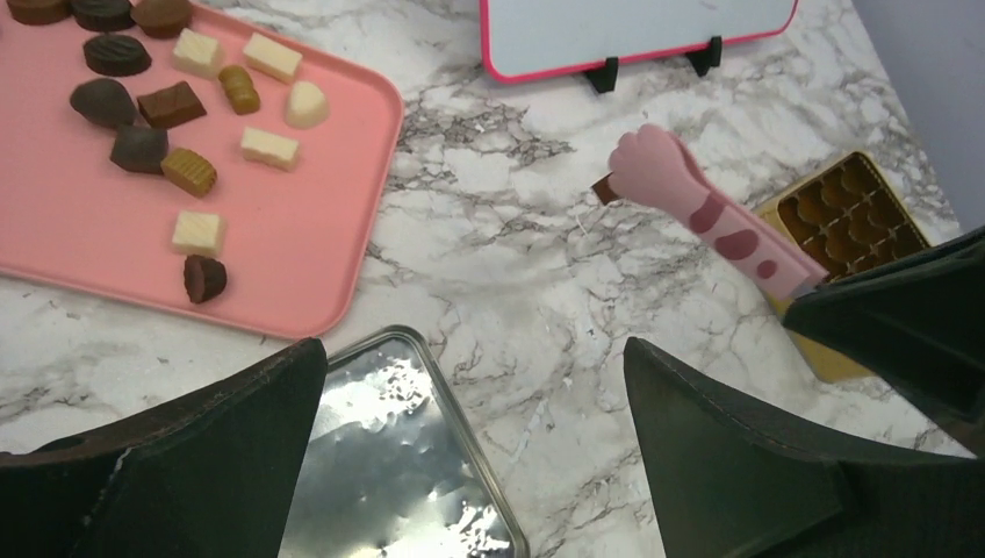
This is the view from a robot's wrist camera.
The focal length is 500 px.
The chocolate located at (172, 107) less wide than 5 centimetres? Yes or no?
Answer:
yes
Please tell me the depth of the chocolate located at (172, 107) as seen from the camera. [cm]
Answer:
32.6 centimetres
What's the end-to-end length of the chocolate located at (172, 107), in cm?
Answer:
3.4 centimetres
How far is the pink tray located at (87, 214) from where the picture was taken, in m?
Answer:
0.303 metres
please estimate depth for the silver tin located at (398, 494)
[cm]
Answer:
31.6 centimetres
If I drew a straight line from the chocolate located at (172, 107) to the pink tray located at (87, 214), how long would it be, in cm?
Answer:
8.5 centimetres
